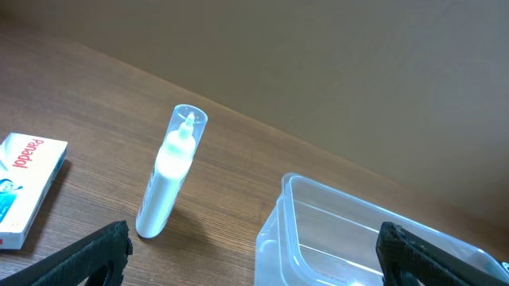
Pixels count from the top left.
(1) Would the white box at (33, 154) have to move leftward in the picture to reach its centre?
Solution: no
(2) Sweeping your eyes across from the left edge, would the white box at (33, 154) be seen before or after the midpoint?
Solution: before
